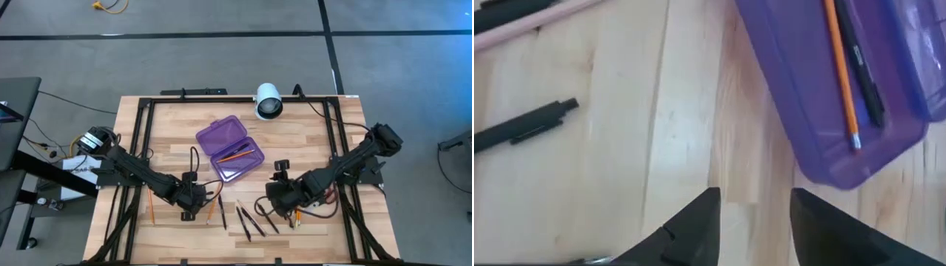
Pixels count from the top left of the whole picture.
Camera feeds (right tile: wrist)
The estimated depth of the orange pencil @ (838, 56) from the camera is 285 millimeters.
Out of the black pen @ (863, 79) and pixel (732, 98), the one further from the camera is the black pen @ (863, 79).
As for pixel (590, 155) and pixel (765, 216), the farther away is pixel (765, 216).
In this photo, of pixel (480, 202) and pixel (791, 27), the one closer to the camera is pixel (480, 202).
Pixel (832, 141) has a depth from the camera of 280 millimeters.
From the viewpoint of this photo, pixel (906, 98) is 295 millimeters away.
